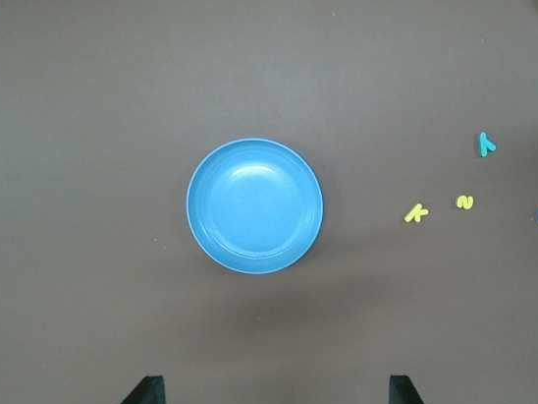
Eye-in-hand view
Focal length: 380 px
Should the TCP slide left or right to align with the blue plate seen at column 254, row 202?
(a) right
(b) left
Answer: (b)
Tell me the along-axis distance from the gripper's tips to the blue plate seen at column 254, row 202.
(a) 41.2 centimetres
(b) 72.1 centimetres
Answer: (a)
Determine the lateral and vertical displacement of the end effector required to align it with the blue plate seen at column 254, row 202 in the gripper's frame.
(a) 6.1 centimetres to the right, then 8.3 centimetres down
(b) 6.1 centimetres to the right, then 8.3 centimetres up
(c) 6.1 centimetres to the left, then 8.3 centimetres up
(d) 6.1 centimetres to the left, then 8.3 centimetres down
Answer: (c)
